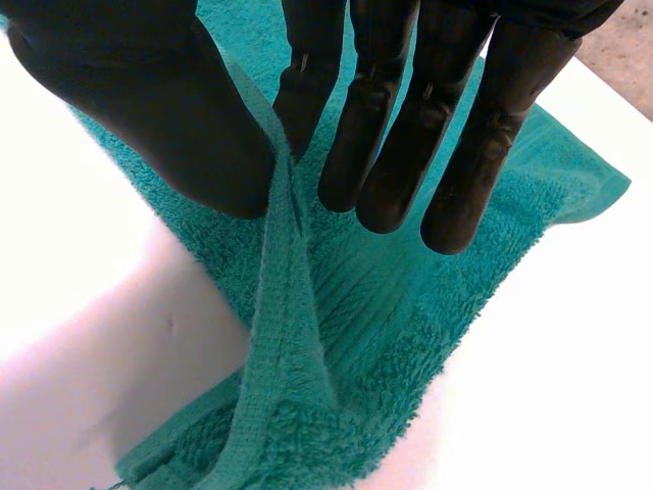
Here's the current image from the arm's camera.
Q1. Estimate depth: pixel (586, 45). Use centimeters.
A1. roughly 54.1 centimeters

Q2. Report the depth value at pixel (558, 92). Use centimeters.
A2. roughly 46.6 centimeters

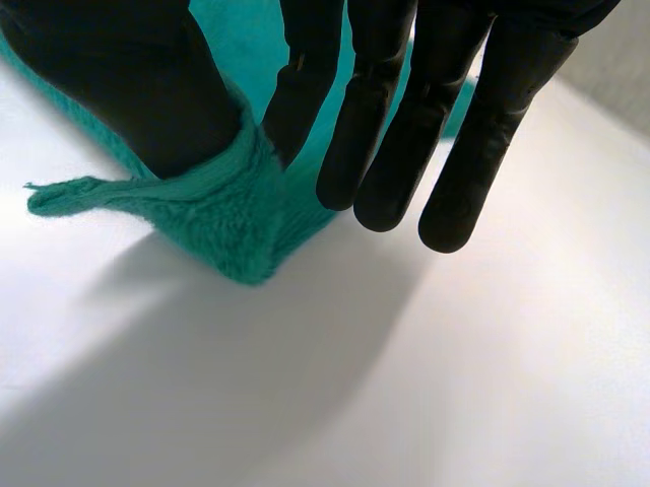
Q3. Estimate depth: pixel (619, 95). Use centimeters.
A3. roughly 54.5 centimeters

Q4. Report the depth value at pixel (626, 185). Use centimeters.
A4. roughly 45.4 centimeters

